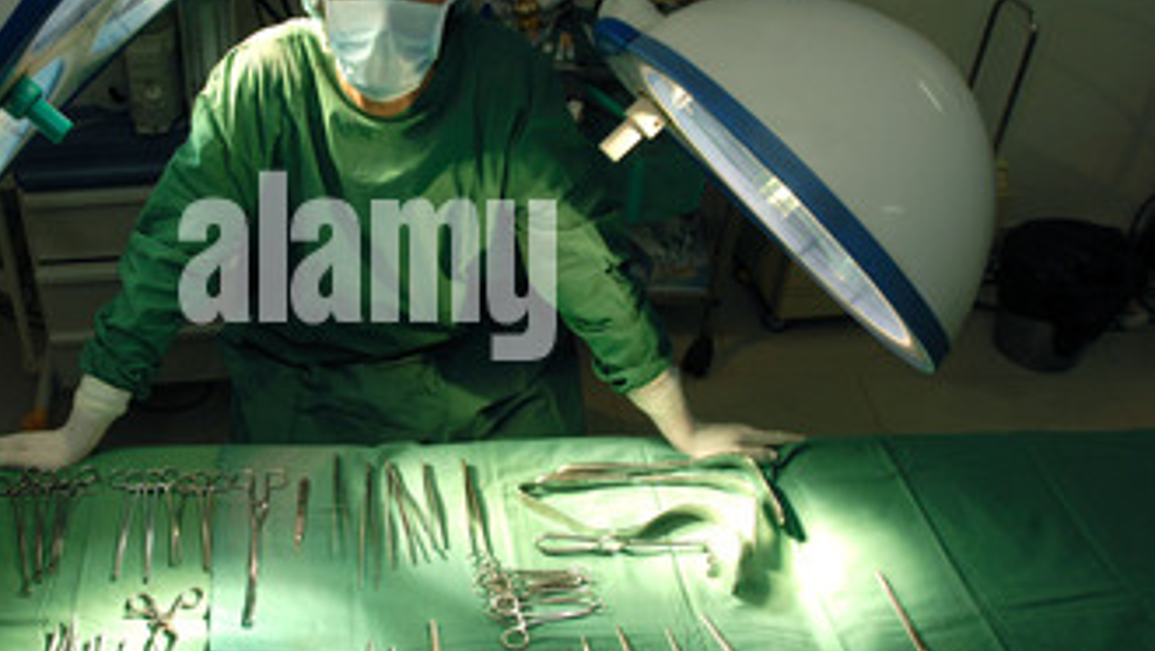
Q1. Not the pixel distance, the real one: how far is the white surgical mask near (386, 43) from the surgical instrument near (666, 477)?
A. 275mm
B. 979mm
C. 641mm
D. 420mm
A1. C

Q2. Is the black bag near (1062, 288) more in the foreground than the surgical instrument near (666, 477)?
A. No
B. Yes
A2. A

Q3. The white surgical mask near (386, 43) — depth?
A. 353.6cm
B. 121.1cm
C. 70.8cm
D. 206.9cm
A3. D

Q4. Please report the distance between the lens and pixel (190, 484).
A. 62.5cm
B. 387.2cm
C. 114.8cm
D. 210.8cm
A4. D

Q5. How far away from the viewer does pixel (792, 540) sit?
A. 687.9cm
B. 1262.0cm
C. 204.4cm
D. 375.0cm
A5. C

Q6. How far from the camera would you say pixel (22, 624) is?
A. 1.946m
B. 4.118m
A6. A

